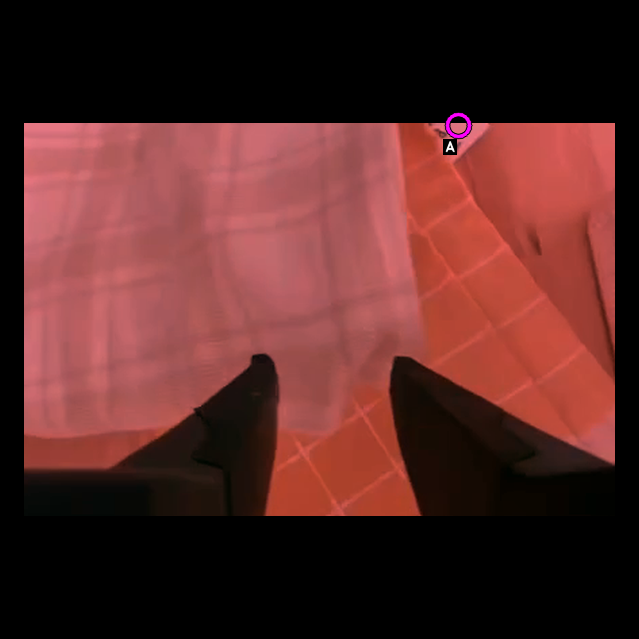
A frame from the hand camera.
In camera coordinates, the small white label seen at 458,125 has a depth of 27.3 cm.
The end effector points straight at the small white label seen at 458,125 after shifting 8.4 cm right and 6.5 cm up.
